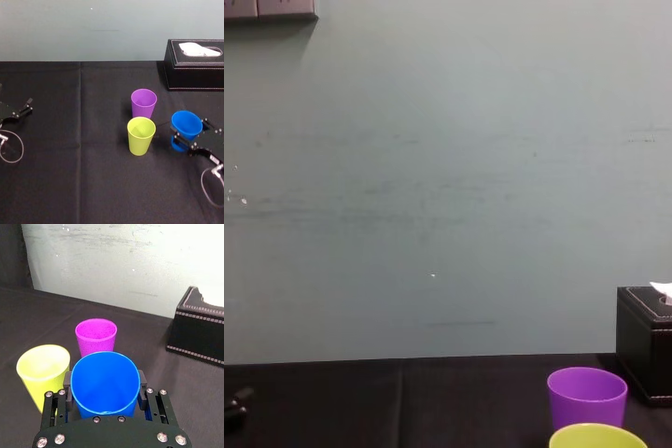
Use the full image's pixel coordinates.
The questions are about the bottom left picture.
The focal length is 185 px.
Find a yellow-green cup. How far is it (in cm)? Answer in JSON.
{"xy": [43, 369], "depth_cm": 25.3}
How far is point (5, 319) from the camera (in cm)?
49.7
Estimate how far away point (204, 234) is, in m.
0.555
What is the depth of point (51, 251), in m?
0.909
